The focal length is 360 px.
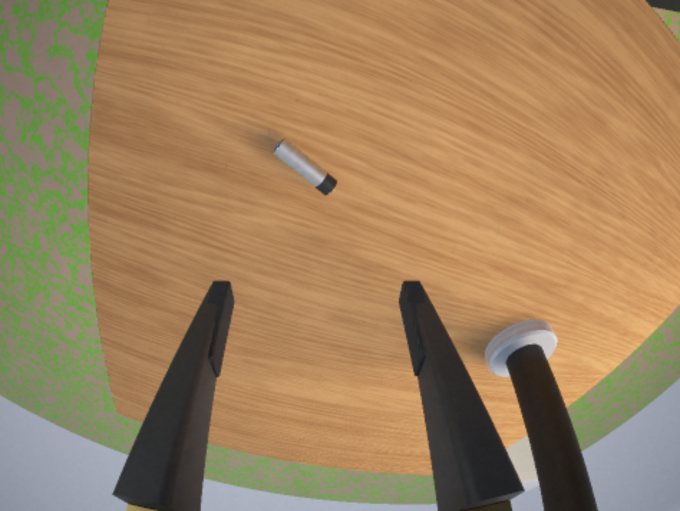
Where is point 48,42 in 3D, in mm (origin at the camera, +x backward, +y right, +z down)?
(-854, -1072, -768)

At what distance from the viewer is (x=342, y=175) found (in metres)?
0.264

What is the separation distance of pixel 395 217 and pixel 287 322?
15.8 cm

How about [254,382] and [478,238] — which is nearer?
[478,238]

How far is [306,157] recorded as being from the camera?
0.245 m

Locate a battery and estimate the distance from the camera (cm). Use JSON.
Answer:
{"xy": [304, 167], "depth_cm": 24.5}

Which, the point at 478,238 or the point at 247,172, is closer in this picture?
the point at 247,172

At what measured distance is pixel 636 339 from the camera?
0.420 metres

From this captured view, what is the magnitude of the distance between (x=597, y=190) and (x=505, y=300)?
0.479 ft

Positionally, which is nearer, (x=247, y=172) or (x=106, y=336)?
(x=247, y=172)

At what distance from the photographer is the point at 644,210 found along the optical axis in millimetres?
280

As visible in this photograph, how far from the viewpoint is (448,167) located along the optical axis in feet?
0.850

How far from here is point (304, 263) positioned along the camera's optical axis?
12.42 inches

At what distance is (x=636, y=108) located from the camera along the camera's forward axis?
0.714 ft

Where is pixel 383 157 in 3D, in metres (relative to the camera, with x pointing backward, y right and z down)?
(-0.255, 0.032, -0.071)

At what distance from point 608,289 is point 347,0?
0.405 m

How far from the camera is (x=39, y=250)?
145.2 cm

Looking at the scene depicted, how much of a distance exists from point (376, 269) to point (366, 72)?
0.168m
